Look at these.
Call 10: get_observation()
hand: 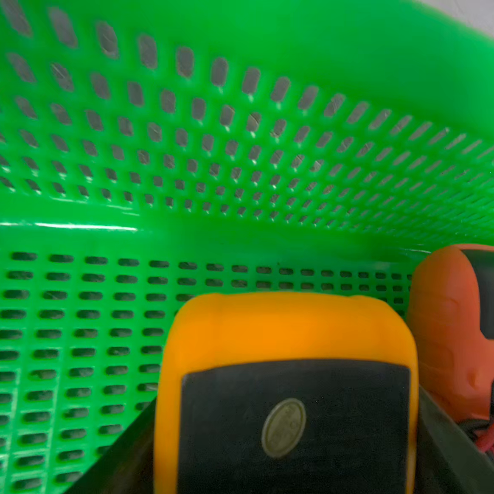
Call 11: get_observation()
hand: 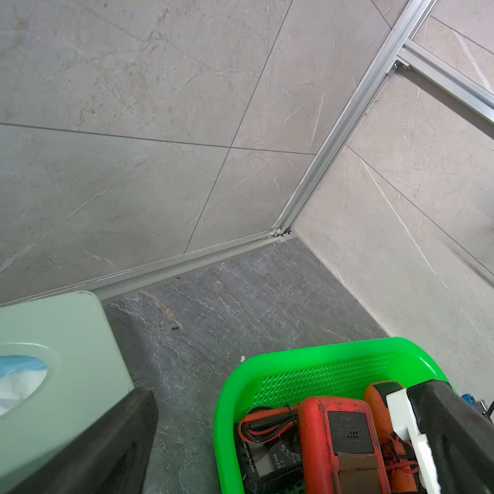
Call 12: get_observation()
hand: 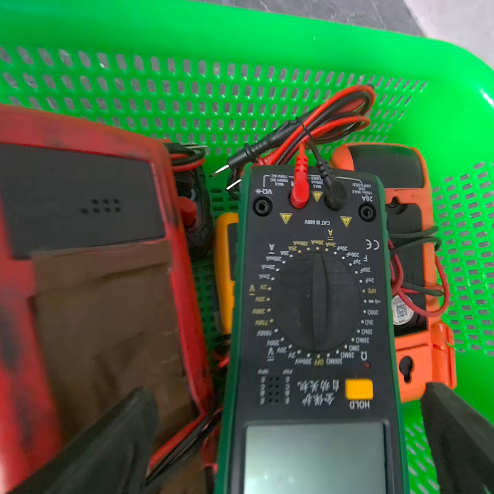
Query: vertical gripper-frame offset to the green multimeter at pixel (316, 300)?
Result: 0.4 centimeters up
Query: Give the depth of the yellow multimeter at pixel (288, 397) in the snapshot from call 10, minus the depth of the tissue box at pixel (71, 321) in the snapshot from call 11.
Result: -16.4 centimeters
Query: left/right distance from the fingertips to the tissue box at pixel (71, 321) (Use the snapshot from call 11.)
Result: 17.7 centimeters left
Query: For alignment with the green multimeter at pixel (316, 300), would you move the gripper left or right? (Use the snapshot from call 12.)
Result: Right
